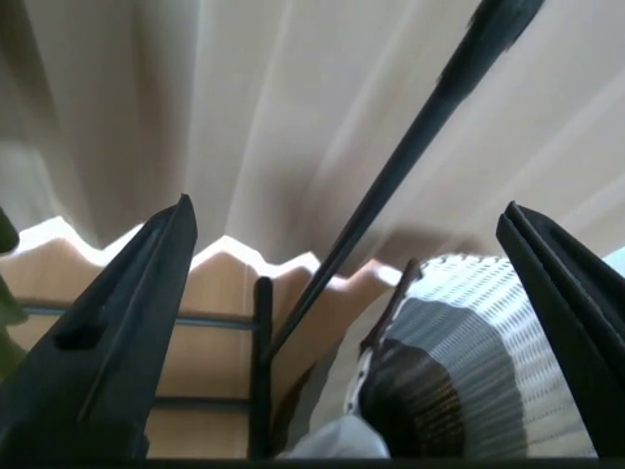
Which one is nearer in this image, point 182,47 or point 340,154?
point 182,47

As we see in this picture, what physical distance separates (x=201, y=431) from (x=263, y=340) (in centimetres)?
20.6

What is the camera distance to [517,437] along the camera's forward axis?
64.7cm

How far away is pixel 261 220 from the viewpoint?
919mm

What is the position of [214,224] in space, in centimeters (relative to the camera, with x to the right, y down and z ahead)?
(-21.2, -2.1, 92.6)

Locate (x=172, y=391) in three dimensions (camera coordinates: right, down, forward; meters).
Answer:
(-0.264, 0.297, 0.802)

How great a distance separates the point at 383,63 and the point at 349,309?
0.604m

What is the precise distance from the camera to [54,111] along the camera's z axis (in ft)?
2.000

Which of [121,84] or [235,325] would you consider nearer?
[121,84]

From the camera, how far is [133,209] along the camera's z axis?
849 millimetres

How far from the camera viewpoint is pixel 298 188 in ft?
2.756

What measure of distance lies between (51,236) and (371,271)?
2.370 ft

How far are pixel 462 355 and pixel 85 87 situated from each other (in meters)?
0.770

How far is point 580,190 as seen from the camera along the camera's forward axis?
2.587 ft

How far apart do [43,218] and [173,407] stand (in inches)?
17.67

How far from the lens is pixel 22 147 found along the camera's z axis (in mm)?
675

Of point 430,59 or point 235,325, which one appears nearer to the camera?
point 430,59

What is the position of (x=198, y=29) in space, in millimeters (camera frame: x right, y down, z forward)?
(-140, -254, 525)

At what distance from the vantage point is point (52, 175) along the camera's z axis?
2.406 ft

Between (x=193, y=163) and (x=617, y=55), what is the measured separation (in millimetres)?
660

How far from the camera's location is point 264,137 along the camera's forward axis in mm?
713
